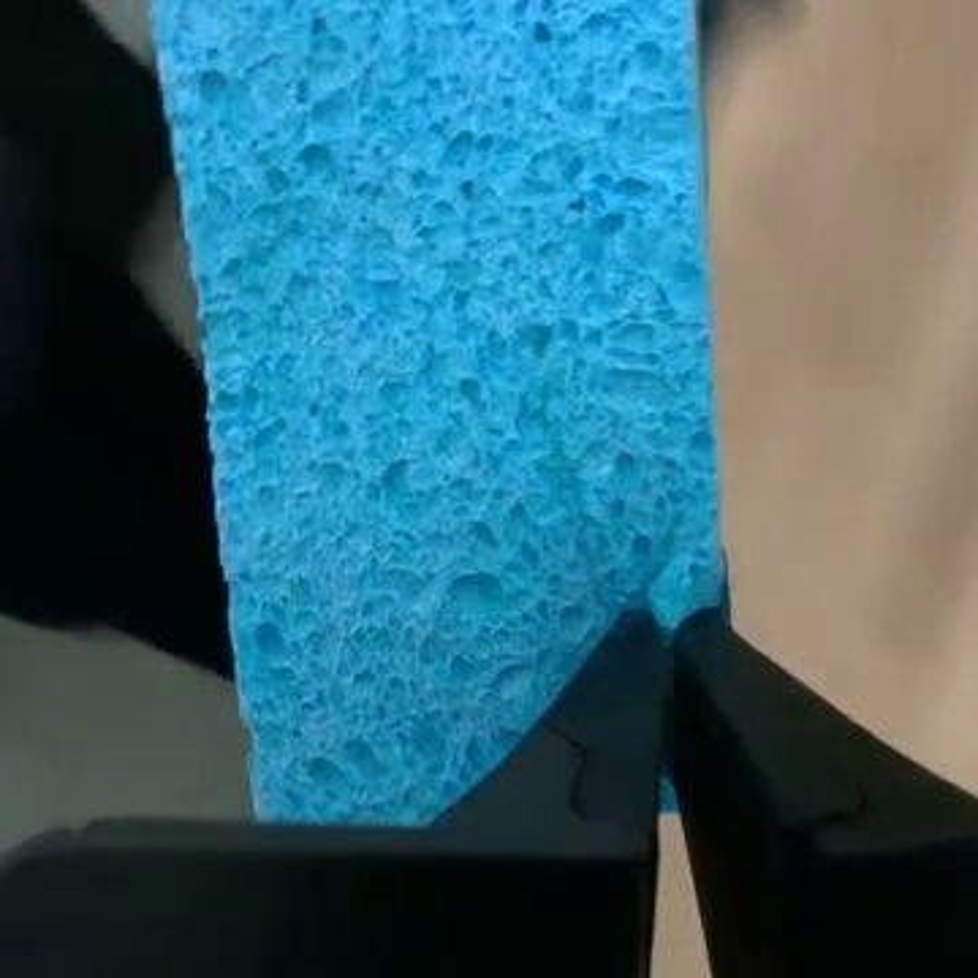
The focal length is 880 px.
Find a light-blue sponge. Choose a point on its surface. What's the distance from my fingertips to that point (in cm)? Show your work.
Where the fingertips would meet: at (654, 641), depth ≈ 10.9 cm
Light-blue sponge: at (436, 148), depth ≈ 10.6 cm
Forward = object depth − fingertip depth = 10.6 − 10.9 = -0.3 cm
Right of the fingertips ≈ -2.7 cm
Down from the fingertips ≈ -6.0 cm
Distance = √(forward² + right² + down²) = √((-0.3)² + (-2.7)² + (-6.0)²) = 6.6 cm
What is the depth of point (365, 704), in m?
0.113
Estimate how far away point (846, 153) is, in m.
0.383
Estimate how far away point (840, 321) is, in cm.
34.8
